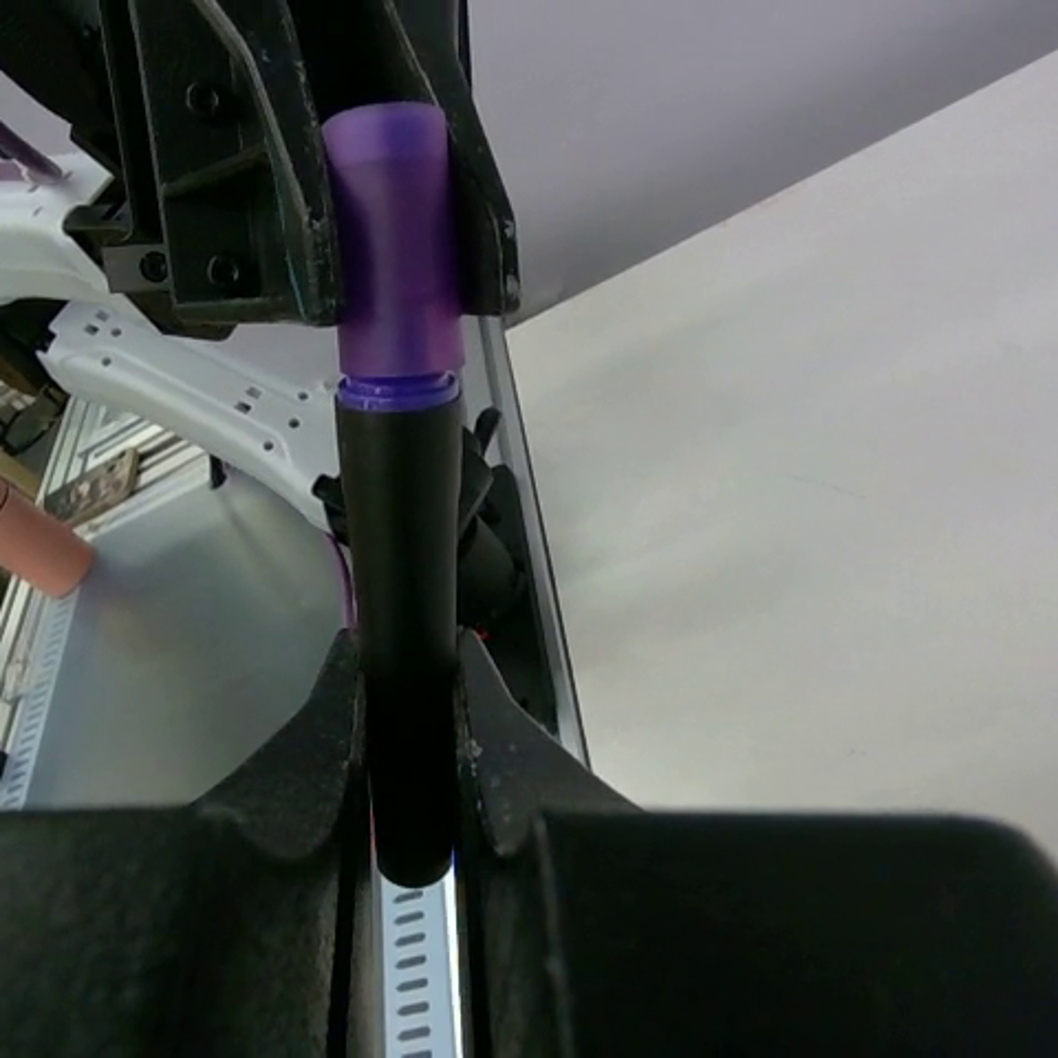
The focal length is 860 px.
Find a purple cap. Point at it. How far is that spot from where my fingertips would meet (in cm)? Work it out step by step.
Where the fingertips would meet: pixel (416, 651), depth ≈ 14.9 cm
Purple cap: pixel (400, 329), depth ≈ 9.9 cm
Ahead = object depth − fingertip depth = 9.9 − 14.9 = -5.0 cm
Right of the fingertips ≈ -0.1 cm
Down from the fingertips ≈ -4.4 cm
Distance = √(ahead² + right² + down²) = √((-5.0)² + (-0.1)² + (-4.4)²) = 6.7 cm
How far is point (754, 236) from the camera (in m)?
0.618
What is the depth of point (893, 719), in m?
0.389
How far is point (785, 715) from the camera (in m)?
0.416
